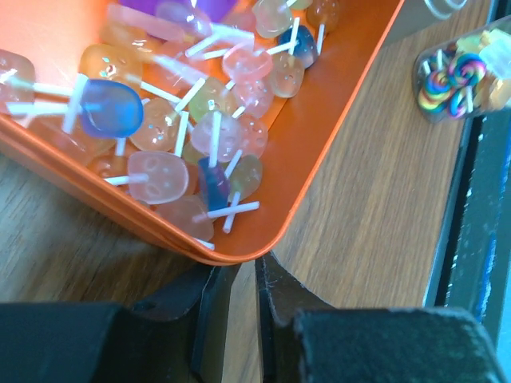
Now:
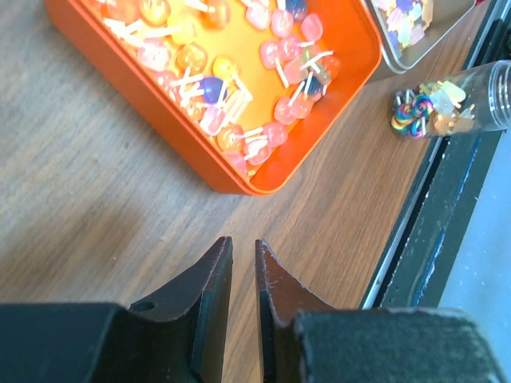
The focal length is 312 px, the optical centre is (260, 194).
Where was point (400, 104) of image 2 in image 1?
[429, 72]
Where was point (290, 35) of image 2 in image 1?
out of view
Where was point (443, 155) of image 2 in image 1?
[480, 137]
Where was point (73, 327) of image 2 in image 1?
on the gripper
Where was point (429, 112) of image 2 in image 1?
[480, 78]
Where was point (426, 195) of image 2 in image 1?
[468, 194]
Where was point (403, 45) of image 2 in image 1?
out of view
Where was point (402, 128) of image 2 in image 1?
[435, 106]
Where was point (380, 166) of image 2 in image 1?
[412, 165]
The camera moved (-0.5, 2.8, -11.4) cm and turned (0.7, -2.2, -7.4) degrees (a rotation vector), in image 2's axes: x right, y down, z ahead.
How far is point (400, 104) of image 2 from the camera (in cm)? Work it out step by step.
Same point in image 1: (429, 72)
Lens distortion: small
Corrected for the turn = (429, 72) rotated by (-0.7, 2.2, 7.4) degrees = (459, 98)
Parallax in x = 459 - 400 = 59 px
Pixels from centre = 459 - 260 = 199 px
Depth = (focal length * move right - pixels from centre * move ahead) / parallax = (312 * (-0.5) - 199 * (-11.4)) / 59 = (-156 - (-2268.6)) / 59 = 2112.6 / 59 = 35.8 cm
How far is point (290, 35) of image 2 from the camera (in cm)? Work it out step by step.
Same point in image 1: out of view, so can't triangulate
Depth by eye: about 27.6 cm
